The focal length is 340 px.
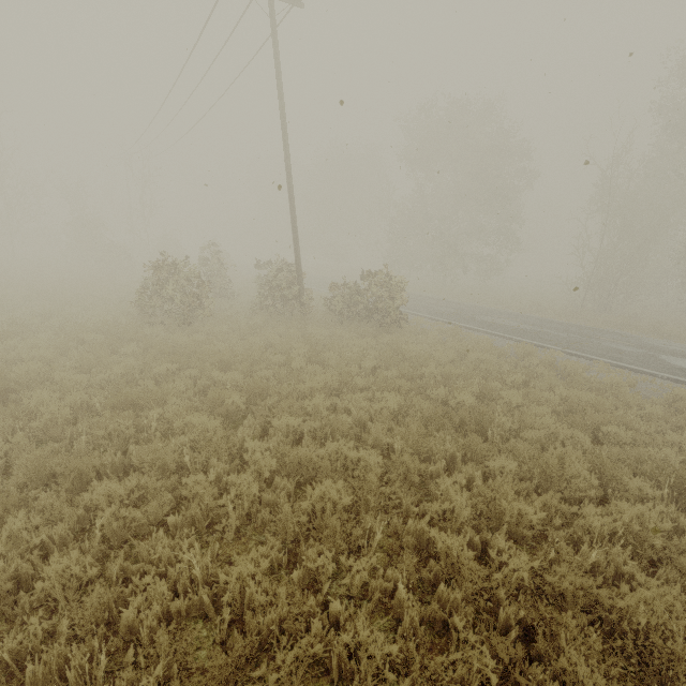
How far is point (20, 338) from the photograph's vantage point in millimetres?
10867

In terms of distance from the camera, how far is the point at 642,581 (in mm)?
3887

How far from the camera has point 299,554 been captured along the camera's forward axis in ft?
13.7

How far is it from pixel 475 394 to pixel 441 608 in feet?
19.5

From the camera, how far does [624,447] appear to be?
639cm

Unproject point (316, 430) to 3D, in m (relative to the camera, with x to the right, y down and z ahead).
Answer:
(-0.54, 1.81, 7.11)

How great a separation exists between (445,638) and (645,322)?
80.5ft

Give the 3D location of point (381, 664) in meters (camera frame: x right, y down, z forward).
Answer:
(0.32, 2.71, 2.90)

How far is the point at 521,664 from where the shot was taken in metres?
3.12

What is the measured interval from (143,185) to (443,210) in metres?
28.8

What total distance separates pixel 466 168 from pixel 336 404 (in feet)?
91.7

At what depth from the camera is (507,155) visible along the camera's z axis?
93.9 feet

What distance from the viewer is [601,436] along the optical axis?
23.6 feet

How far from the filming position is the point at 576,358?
13102 mm

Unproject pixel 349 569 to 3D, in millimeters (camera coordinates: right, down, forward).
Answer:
(85, 2773, 4195)

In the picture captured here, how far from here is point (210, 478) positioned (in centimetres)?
504

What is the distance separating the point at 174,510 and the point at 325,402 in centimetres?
353

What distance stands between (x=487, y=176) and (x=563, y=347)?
60.5 ft

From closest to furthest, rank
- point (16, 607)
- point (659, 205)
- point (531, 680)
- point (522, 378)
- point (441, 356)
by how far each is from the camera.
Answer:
point (531, 680)
point (16, 607)
point (522, 378)
point (441, 356)
point (659, 205)

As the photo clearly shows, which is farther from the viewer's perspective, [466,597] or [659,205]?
[659,205]

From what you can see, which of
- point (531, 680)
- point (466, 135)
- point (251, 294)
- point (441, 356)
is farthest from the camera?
point (466, 135)

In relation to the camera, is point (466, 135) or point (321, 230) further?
point (321, 230)
